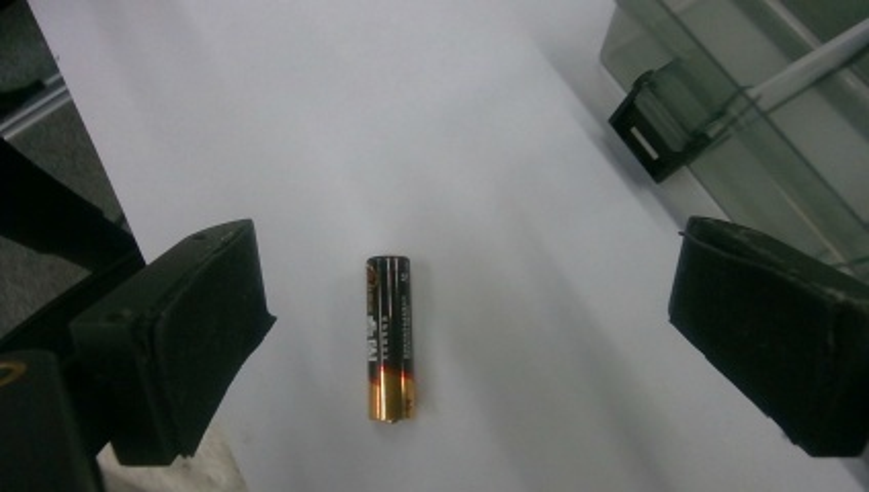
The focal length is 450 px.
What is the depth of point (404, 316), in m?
0.14
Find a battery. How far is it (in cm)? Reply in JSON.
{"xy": [390, 339], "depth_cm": 13.4}
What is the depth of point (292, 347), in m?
0.15
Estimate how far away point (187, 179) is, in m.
0.17
